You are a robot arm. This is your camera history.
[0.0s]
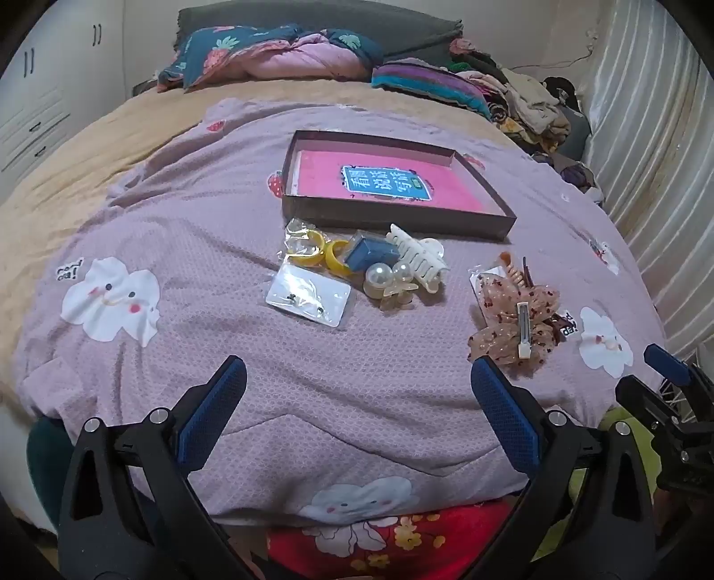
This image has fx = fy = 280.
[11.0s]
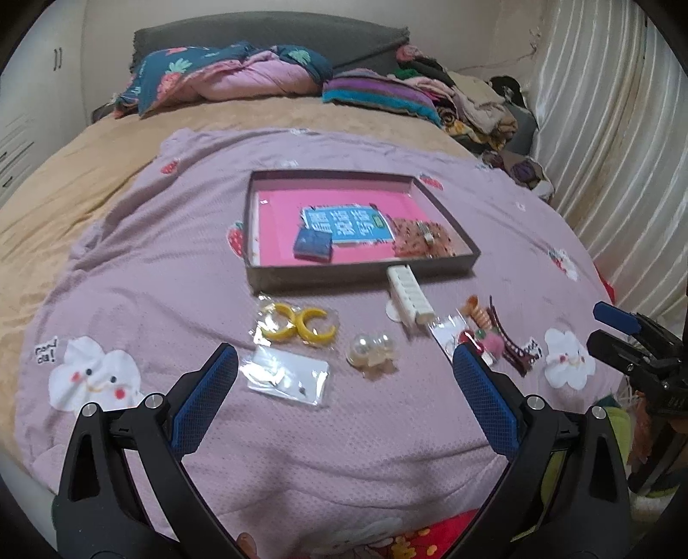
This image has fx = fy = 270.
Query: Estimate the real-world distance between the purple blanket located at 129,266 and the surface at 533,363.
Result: 53.5cm.
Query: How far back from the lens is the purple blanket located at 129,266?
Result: 25.9cm.
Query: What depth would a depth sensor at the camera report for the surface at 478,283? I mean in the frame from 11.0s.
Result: 34.5cm.
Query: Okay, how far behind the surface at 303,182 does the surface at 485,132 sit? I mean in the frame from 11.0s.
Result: 103.3cm.
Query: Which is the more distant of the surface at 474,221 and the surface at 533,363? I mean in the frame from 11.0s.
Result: The surface at 474,221.
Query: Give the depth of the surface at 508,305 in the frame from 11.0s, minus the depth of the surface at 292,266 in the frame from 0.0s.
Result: 8.7cm.
